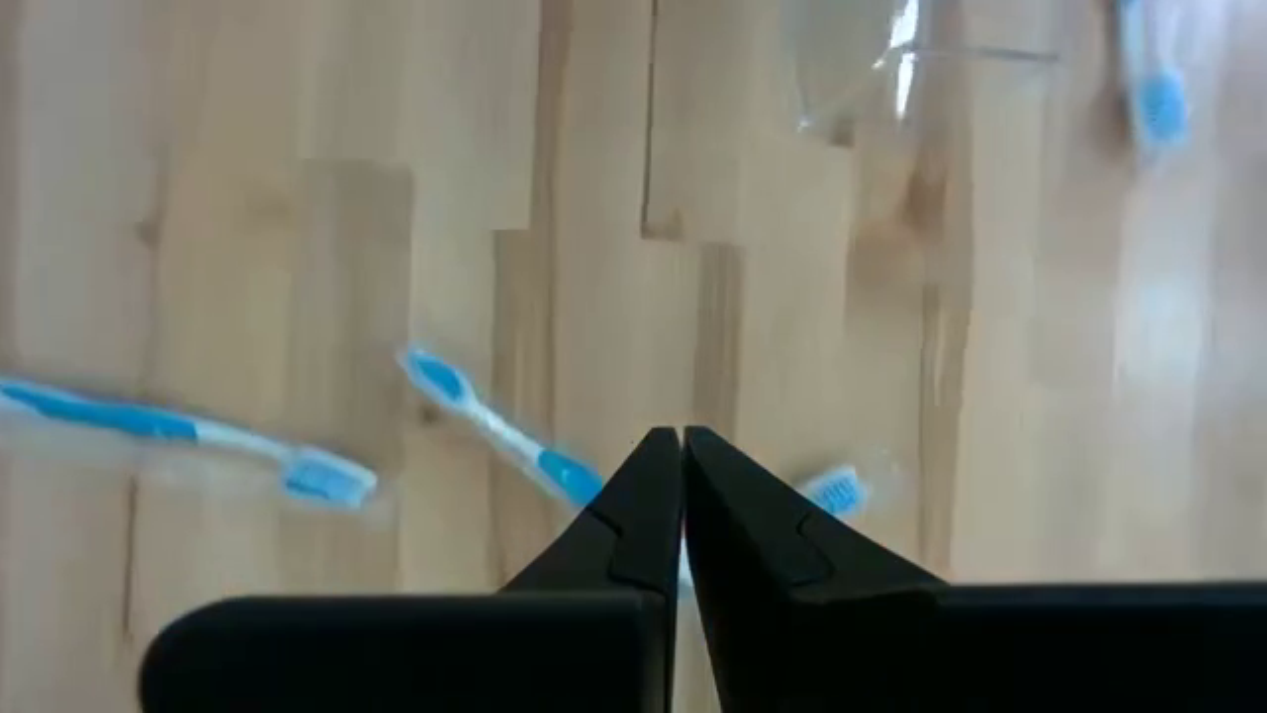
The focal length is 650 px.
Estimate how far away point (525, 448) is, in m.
0.248
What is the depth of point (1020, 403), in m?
0.286
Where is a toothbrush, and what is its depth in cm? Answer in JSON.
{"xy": [1151, 68], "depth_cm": 28.6}
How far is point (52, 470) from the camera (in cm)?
23.0
